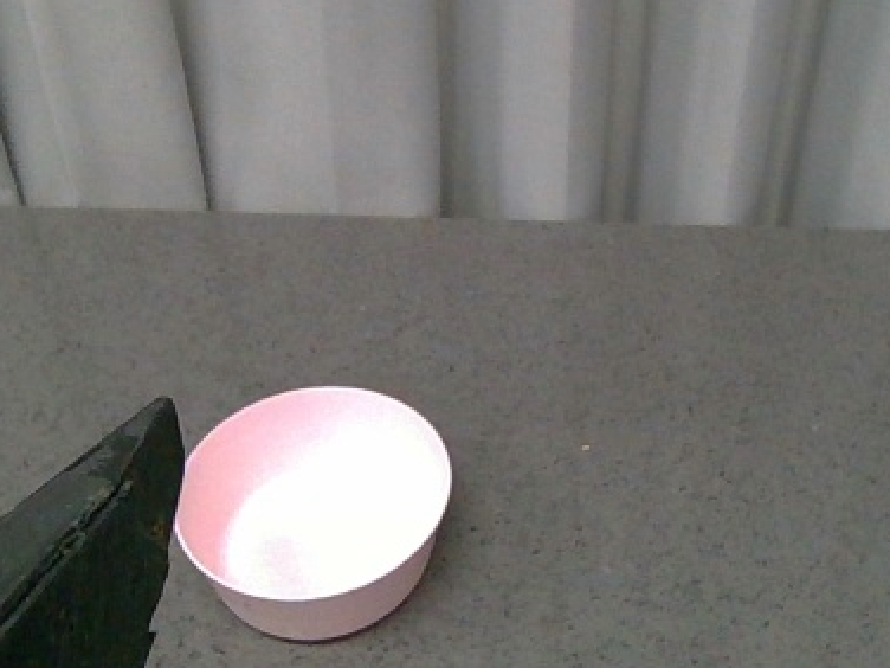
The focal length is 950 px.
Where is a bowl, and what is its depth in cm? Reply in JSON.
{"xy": [311, 508], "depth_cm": 46.0}
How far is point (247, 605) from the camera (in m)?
0.383
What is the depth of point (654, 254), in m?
0.652
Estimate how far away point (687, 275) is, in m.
0.631
